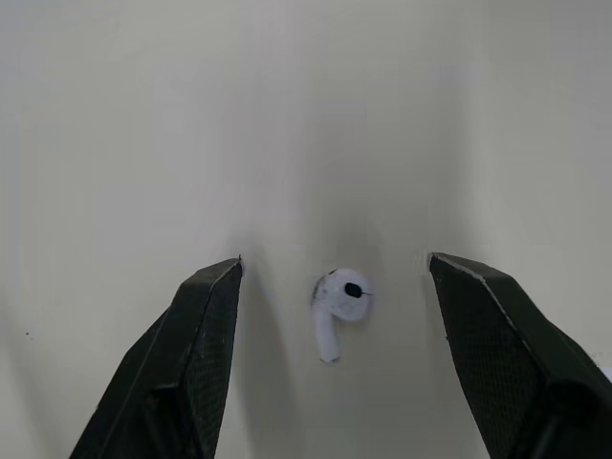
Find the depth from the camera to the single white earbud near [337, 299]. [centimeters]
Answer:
Around 10.4 cm.
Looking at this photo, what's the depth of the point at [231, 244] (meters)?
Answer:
Its depth is about 0.107 m.
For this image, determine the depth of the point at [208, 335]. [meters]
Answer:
0.072 m, roughly.
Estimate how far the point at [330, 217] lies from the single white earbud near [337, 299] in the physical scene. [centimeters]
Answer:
Roughly 2.3 cm.
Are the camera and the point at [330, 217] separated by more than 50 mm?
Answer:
yes
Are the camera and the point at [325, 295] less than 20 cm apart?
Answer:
yes
